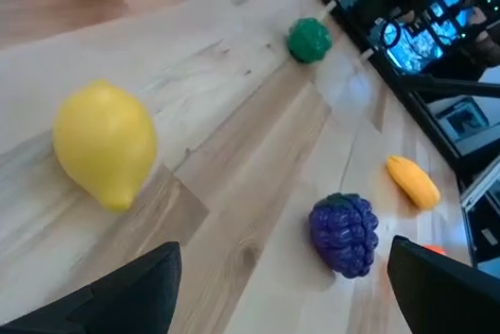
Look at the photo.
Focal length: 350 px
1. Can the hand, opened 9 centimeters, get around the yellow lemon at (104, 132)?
Yep.
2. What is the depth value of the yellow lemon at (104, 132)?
13.8 centimeters.
